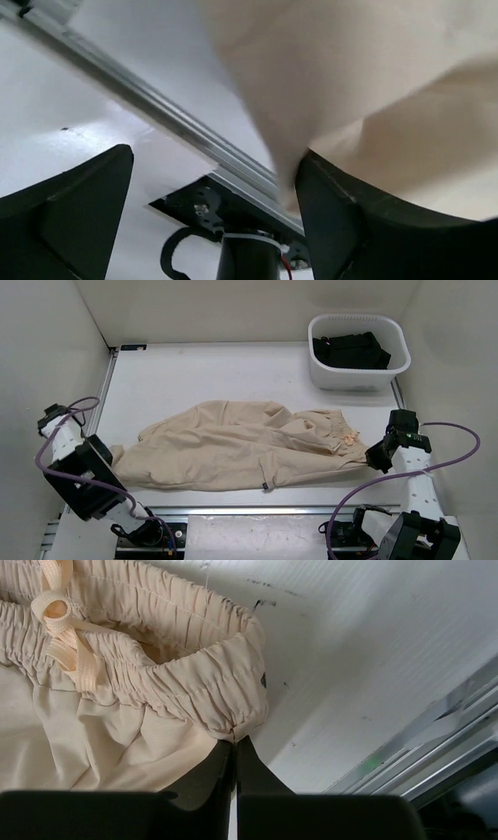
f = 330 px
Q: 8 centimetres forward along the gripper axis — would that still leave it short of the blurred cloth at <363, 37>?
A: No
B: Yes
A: A
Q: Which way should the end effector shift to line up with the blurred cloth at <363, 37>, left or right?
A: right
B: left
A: A
